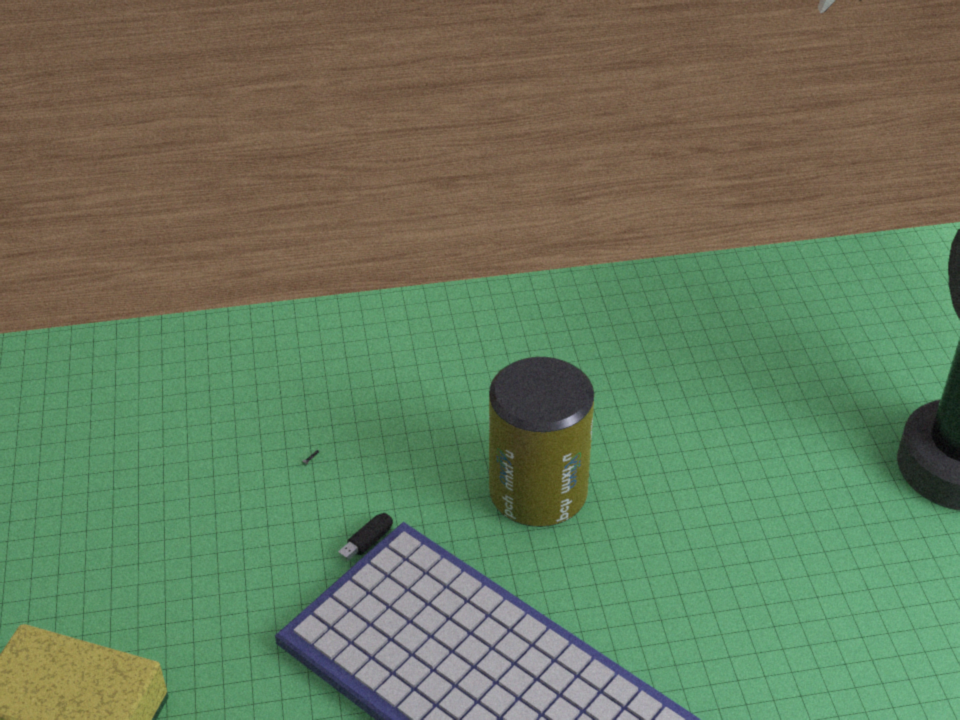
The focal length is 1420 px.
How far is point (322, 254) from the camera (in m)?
2.758
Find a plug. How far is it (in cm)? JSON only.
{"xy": [366, 536], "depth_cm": 102.8}
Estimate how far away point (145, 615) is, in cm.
99.4
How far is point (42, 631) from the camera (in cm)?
93.8
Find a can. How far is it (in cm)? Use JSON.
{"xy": [540, 440], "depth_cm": 98.0}
